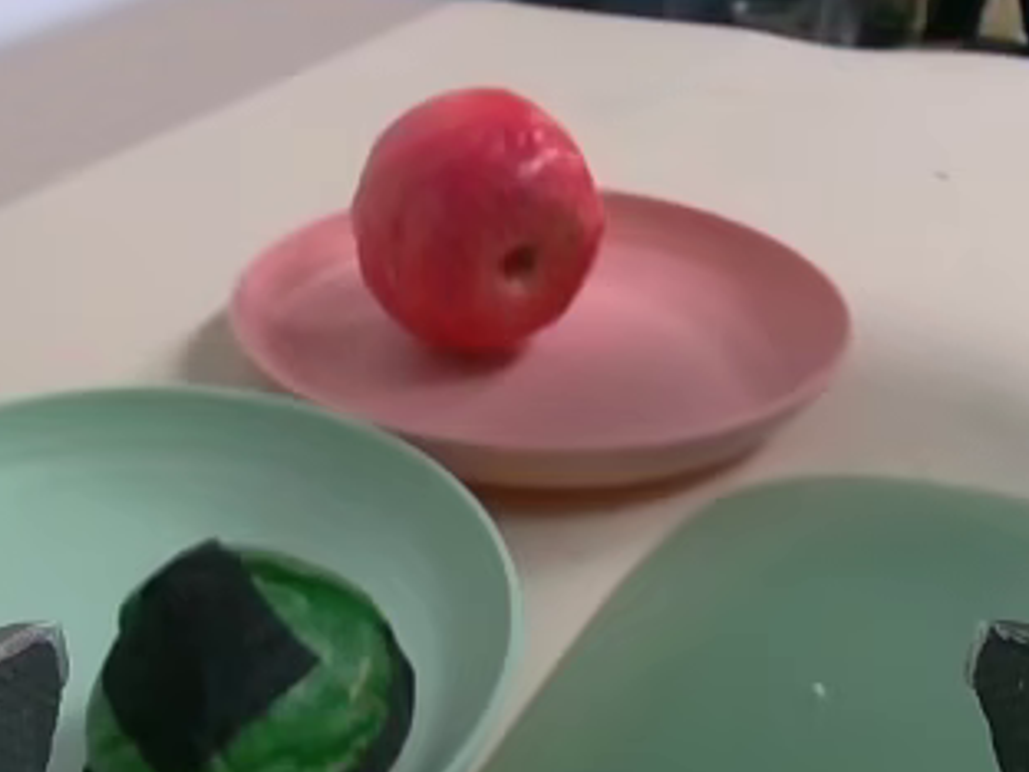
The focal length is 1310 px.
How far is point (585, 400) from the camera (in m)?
0.394
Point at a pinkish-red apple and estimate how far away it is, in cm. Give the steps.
Position in the image: (479, 219)
Edge pixels: (384, 130), (566, 312)
Size in the image = √((566 - 384)² + (312 - 130)²) = 257 px
True size ≈ 7.8 cm
Distance from the camera = focal length × true size / size in the image = 1310 × 7.8 / 257 = 39.8 cm
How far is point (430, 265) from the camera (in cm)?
38.0
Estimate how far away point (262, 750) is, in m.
0.223
